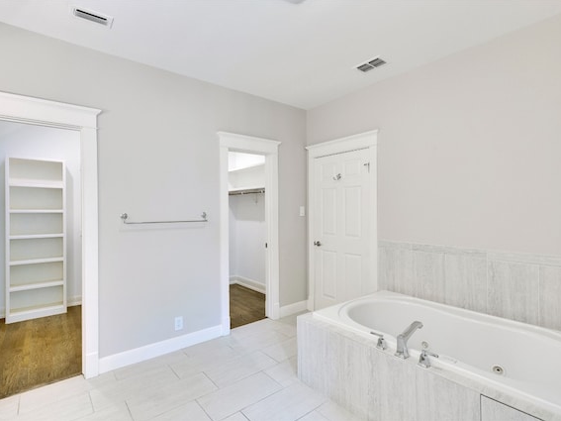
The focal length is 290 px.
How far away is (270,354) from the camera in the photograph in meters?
2.65

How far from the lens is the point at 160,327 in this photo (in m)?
2.62

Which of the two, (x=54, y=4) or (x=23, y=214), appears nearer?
(x=54, y=4)

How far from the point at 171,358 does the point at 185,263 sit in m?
0.83

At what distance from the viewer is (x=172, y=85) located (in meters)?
2.69

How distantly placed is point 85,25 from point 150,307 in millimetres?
2237

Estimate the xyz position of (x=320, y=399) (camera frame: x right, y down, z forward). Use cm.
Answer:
(27, 130, 204)

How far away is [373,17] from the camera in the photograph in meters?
2.00

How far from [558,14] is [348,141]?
68.4 inches

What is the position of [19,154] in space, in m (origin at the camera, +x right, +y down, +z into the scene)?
(-3.26, -0.70, 3.50)

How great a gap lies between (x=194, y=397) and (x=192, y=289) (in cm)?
99

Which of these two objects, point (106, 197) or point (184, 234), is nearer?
point (106, 197)

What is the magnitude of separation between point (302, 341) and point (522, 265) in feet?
5.51

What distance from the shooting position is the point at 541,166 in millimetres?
2112

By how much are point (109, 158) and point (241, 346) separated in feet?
6.75

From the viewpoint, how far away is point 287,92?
3.26 m

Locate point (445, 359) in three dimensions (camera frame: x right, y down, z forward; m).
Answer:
(0.90, 0.81, 1.65)

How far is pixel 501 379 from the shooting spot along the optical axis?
1.48 meters

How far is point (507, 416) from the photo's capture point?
1.35 meters

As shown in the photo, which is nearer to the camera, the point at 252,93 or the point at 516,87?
the point at 516,87

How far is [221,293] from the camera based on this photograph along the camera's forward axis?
301 centimetres

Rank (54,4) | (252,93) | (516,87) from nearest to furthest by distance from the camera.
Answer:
1. (54,4)
2. (516,87)
3. (252,93)

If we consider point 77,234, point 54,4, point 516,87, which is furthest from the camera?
point 77,234
